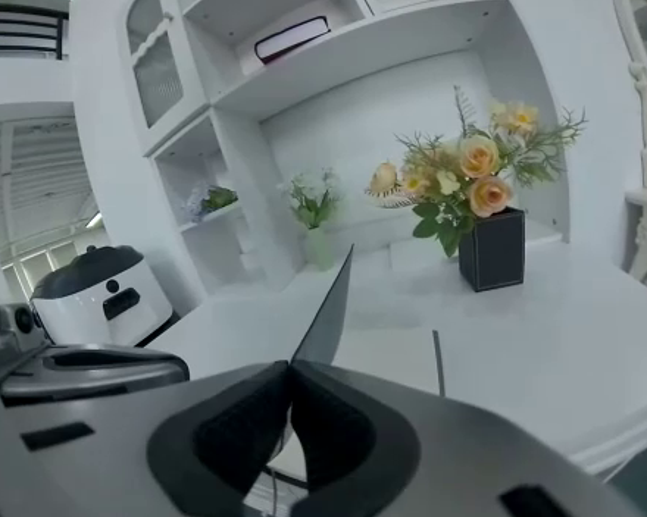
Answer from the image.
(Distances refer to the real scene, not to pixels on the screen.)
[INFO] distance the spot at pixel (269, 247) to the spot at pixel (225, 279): 0.292 m
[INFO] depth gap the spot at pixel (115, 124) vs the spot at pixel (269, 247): 0.212 m
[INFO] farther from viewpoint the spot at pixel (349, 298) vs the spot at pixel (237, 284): the spot at pixel (237, 284)
